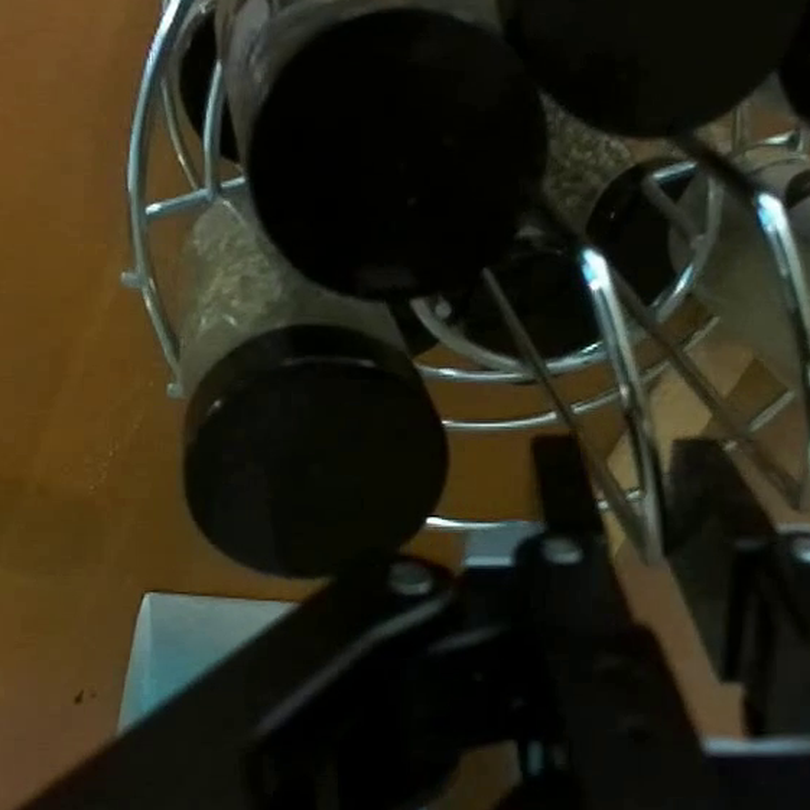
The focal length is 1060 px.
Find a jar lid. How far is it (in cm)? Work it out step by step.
Location: (318, 448)
Opposite edges: (184, 451), (446, 451)
Size in pixels = 446 - 184 = 262 px
Actual size: about 4.2 cm
Depth = focal length * actual size / size in pixels = 1060 * 4.2 / 262 = 17.0 cm
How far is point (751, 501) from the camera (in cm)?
14.2
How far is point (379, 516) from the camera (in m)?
0.174
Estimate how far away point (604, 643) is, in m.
0.101
